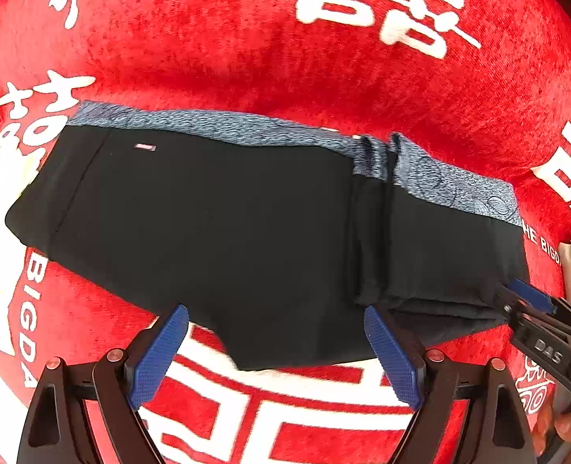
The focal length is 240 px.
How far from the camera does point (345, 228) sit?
0.186m

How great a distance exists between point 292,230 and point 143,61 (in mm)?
299

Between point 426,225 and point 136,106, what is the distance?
369mm

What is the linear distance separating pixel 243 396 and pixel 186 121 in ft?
0.852

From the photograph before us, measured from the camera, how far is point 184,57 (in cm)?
22.0

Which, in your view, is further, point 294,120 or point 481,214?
point 294,120

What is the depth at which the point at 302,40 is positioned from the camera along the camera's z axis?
187 millimetres

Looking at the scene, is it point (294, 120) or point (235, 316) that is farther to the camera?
point (294, 120)

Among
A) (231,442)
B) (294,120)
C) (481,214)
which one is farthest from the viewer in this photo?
(294,120)

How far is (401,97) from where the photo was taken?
0.220 meters

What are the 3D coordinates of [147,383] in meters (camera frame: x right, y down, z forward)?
(-0.048, 0.054, 0.064)

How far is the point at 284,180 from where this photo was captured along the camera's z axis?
206 mm

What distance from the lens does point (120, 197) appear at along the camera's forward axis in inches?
7.99

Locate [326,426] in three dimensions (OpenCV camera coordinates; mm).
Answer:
(35, 157, 150)

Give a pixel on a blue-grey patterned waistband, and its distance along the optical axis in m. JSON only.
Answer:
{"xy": [258, 130], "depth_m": 0.221}

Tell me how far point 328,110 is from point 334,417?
1.044 ft

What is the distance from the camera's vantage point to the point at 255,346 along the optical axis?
163 mm

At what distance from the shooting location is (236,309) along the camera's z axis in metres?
0.174

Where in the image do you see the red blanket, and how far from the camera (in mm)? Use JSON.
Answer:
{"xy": [313, 66], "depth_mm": 216}
